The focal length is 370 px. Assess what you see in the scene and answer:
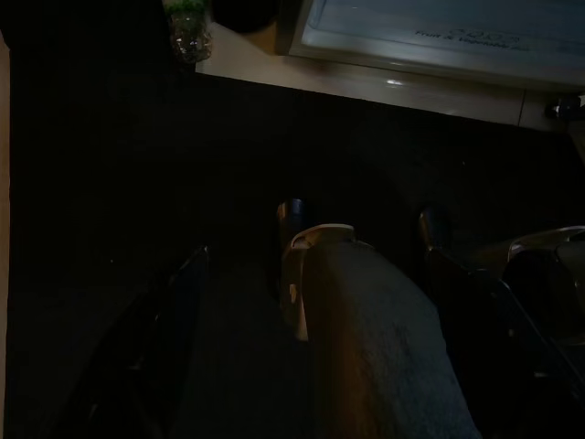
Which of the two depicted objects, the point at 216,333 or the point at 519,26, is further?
the point at 216,333

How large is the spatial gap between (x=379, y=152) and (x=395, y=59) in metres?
0.164

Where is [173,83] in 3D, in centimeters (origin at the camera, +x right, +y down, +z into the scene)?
(-20.5, -22.7, 62.4)

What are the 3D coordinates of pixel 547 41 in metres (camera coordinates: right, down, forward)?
(0.333, -0.234, 0.489)

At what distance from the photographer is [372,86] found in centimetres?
66.0

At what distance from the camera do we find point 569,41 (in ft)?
1.600

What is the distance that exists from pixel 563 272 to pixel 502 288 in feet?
1.022

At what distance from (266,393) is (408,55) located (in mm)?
645

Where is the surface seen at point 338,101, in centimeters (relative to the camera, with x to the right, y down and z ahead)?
(7.7, -20.9, 66.2)

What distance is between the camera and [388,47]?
1.813 feet

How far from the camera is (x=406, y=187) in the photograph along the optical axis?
2.278 feet

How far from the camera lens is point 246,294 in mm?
680

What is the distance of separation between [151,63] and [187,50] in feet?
0.268

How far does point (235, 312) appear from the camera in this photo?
0.681m

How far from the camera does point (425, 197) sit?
700 millimetres

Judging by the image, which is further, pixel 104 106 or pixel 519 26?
pixel 104 106

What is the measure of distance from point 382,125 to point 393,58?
0.133 metres

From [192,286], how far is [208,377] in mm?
677

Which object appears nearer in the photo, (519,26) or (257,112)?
(519,26)

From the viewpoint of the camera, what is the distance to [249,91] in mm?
642

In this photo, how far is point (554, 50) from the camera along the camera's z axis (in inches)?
20.40
